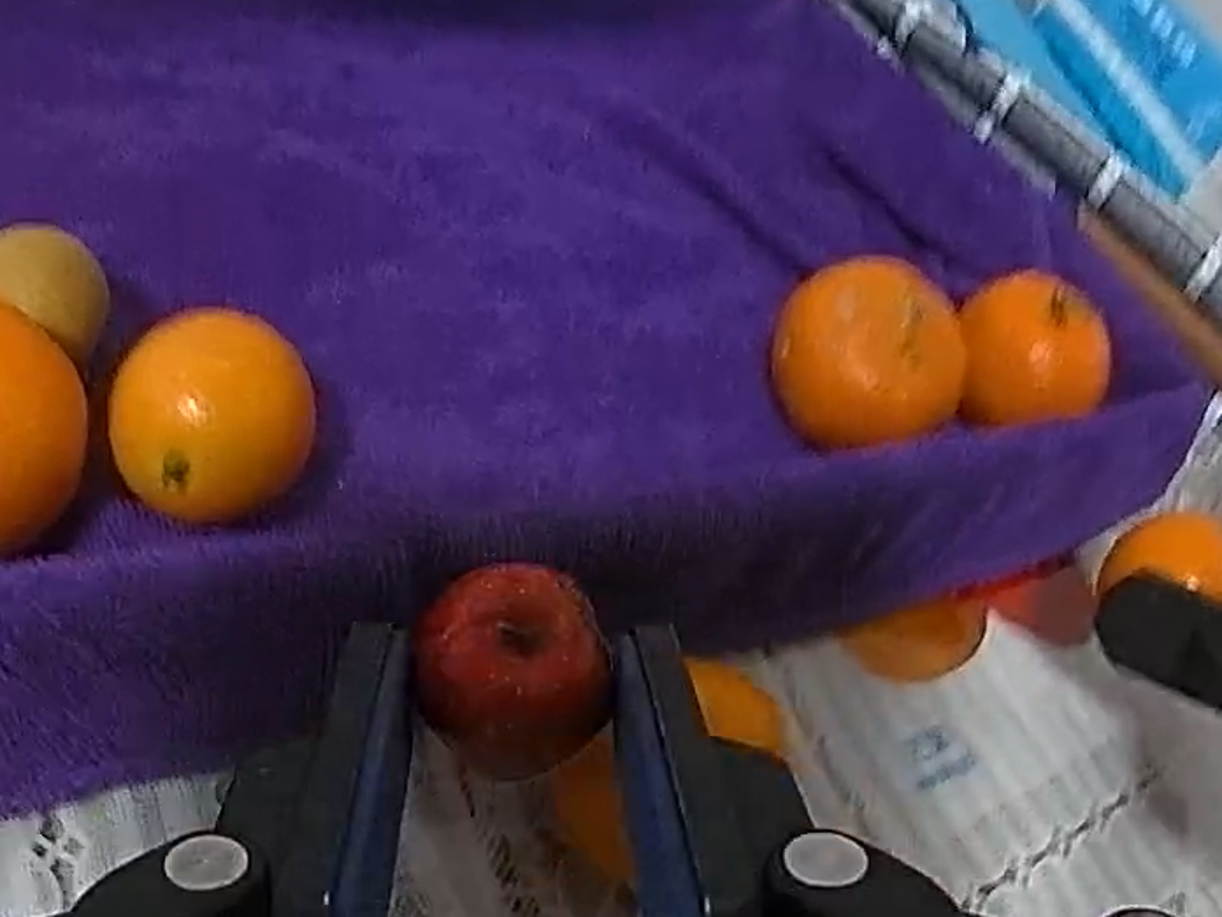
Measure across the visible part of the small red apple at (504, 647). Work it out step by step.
Physical span ≈ 2.4 cm
Opposite edges: (484, 567), (536, 775)
Span in the image = √((536 - 484)² + (775 - 567)²) = 214 px
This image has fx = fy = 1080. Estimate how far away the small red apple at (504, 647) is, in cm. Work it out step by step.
Depth = focal length · physical span / span in the image = 1080 · 2.4 / 214 = 12.1 cm
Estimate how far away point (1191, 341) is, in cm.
28.9
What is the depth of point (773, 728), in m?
0.142
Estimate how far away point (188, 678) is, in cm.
12.3
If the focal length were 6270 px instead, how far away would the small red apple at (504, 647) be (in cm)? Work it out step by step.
Depth = focal length · physical span / span in the image = 6270 · 2.4 / 214 = 70.3 cm
